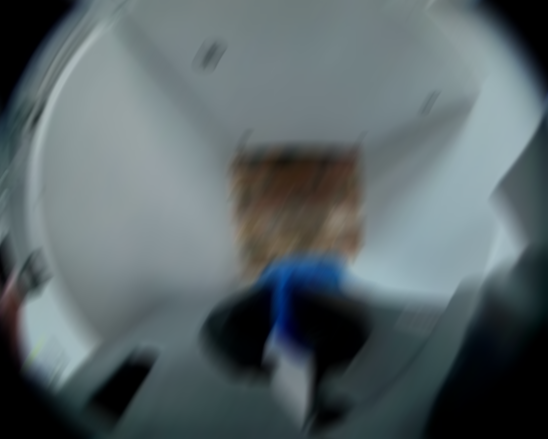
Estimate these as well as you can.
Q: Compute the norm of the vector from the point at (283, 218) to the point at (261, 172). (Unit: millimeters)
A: 125
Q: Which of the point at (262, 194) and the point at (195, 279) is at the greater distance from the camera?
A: point at (262, 194)
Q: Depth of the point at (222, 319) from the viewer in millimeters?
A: 45
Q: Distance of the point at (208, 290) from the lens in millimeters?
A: 112
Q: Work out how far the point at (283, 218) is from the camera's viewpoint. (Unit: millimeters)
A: 322
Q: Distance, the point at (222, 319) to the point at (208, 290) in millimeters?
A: 86
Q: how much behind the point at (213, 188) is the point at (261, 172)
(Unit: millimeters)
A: 154
